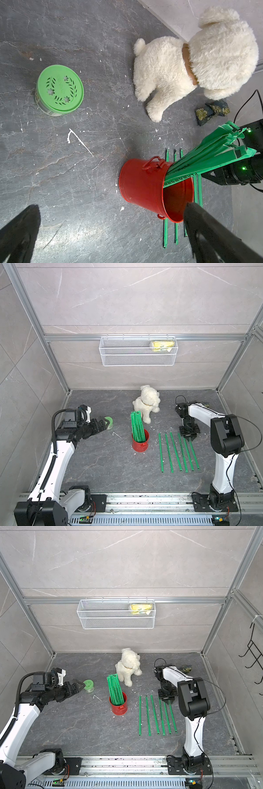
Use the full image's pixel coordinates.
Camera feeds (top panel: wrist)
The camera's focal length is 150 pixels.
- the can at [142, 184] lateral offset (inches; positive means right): 2.1
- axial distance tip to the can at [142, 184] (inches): 5.3
